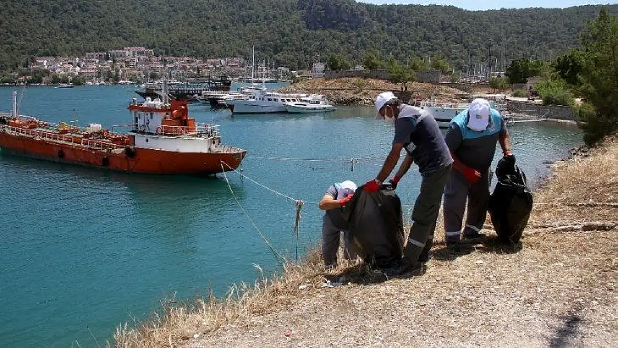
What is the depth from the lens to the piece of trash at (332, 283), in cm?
591.2
